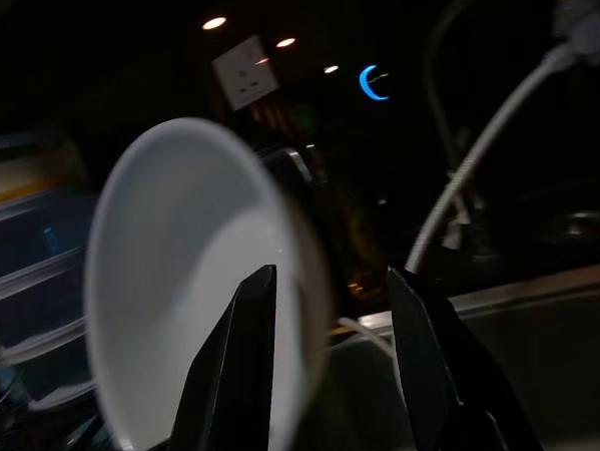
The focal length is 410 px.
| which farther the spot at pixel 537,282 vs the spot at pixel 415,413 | spot at pixel 537,282 |
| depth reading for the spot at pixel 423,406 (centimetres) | 8 |
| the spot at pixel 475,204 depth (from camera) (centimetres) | 48 |
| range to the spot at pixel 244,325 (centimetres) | 8 |
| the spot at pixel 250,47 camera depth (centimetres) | 56 |
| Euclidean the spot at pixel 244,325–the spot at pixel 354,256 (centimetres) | 44 |
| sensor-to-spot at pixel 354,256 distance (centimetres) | 51 |
